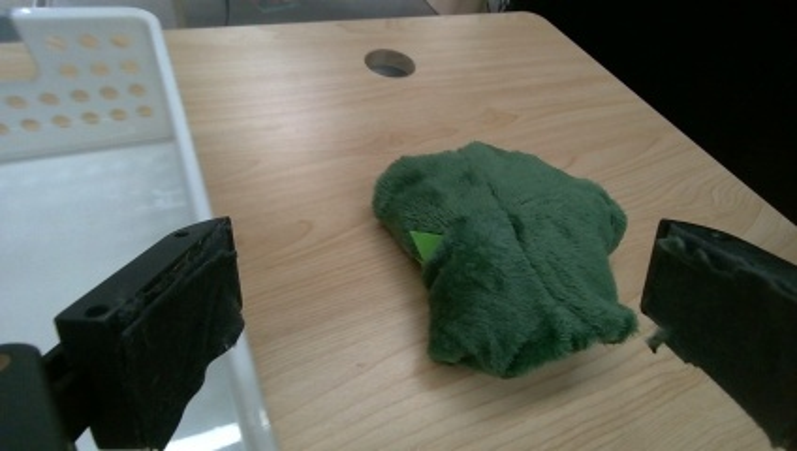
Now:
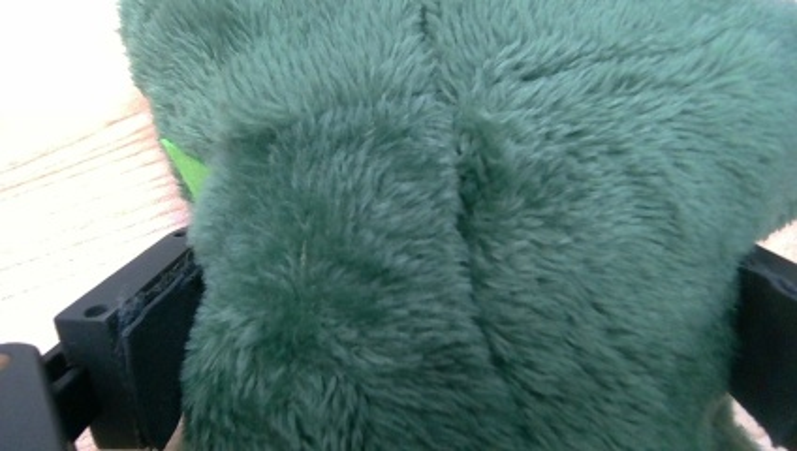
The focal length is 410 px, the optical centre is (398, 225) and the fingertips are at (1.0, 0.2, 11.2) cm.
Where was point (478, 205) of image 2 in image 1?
[519, 232]
